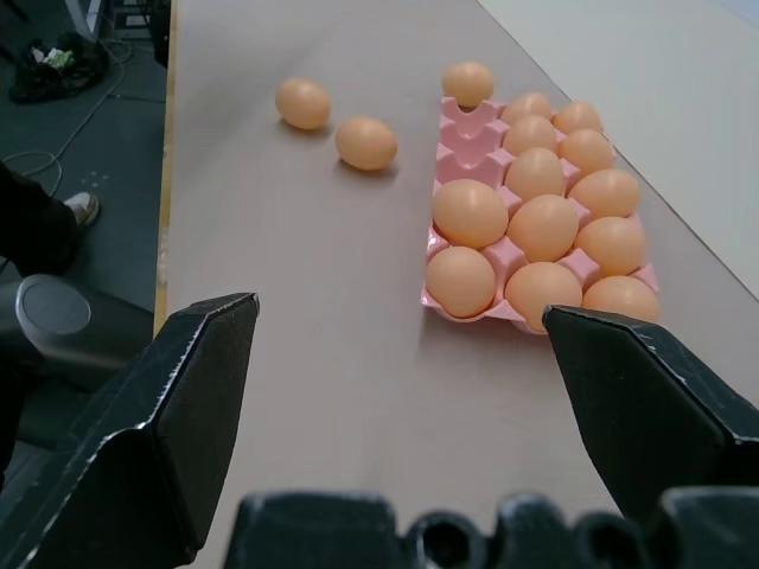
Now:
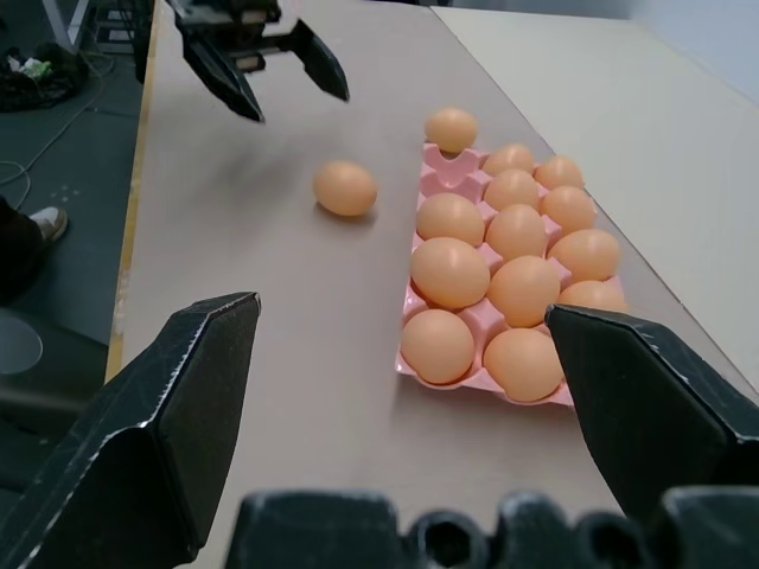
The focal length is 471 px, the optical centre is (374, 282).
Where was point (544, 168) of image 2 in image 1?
[562, 115]
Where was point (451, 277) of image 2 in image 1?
[471, 217]
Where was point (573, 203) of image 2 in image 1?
[591, 146]
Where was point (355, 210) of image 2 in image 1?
[377, 164]
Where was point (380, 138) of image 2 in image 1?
[398, 95]
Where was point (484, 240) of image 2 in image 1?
[503, 183]
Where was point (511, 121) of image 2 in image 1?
[529, 73]
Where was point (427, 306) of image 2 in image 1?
[449, 244]
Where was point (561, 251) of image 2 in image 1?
[580, 191]
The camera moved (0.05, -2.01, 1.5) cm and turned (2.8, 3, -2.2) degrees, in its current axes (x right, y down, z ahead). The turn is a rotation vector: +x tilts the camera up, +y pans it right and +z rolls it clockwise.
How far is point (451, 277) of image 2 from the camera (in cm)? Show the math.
In image 1: (471, 217)
Lens distortion: small
With the camera's turn undone = (471, 217) rotated by (-2.8, -3, 2.2) degrees = (447, 244)
Shift in y = 244 - 277 = -33 px
Pixels from centre = 244 - 282 = -38 px
Depth = (focal length × move down - pixels from centre × move ahead) / shift = (471 × (-2.01) - (-38) × 1.5) / (-33) = (-946.71 - (-57)) / (-33) = -889.71 / (-33) = 27.0 cm
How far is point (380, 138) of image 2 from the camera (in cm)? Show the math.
In image 1: (398, 95)
Lens distortion: small
With the camera's turn undone = (398, 95) rotated by (-2.8, -3, 2.2) degrees = (380, 122)
Shift in y = 122 - 138 = -16 px
Pixels from centre = 122 - 282 = -160 px
Depth = (focal length × move down - pixels from centre × move ahead) / shift = (471 × (-2.01) - (-160) × 1.5) / (-16) = (-946.71 - (-240)) / (-16) = -706.71 / (-16) = 44.2 cm
